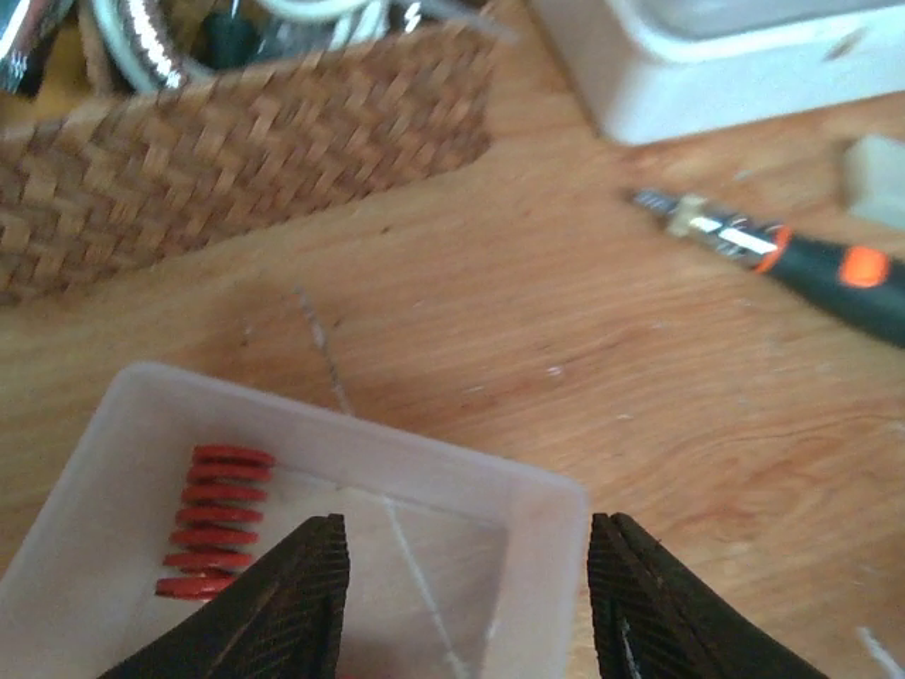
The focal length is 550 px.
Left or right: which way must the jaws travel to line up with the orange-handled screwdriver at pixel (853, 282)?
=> right
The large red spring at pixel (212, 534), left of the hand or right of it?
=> left
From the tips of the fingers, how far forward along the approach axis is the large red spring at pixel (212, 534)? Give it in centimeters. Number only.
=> 6.7
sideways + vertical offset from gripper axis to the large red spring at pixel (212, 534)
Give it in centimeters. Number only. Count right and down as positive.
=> -8.6, 6.6
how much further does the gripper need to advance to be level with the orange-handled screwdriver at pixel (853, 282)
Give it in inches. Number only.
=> 6.9
